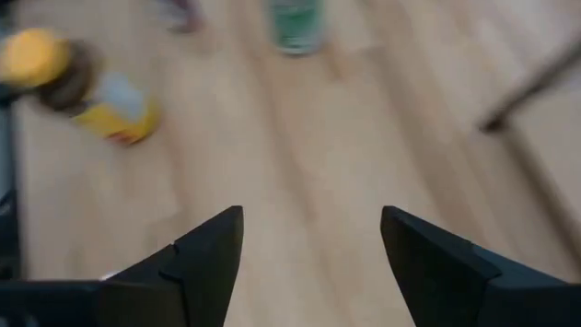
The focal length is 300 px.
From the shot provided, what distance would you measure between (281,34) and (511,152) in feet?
0.853

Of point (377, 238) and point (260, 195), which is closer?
point (377, 238)

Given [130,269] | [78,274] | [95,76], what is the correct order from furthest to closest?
1. [78,274]
2. [95,76]
3. [130,269]

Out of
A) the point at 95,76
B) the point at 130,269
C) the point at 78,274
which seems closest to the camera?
the point at 130,269

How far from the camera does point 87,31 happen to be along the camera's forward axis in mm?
419

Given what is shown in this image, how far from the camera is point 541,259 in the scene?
0.261 meters

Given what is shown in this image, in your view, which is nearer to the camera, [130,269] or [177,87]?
[130,269]

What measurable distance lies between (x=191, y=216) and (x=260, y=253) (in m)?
0.086

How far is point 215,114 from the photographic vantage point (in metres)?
0.351

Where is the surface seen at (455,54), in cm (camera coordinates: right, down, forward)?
(17.8, -11.7, 32.3)

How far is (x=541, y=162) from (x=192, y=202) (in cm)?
32.5

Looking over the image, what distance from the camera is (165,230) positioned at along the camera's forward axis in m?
0.324

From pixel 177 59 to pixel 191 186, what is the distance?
0.170 m

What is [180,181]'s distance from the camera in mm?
337

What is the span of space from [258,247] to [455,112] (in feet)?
0.800

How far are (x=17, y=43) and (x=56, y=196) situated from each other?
0.192 m

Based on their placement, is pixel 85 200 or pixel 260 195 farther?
pixel 85 200

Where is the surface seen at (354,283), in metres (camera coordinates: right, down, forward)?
(0.061, 0.113, 0.281)

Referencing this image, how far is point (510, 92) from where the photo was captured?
303 mm

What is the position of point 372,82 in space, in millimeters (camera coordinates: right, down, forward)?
(90, -89, 330)

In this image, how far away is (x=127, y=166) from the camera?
0.353 meters

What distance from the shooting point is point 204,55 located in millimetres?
375

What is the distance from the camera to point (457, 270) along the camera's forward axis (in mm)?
67
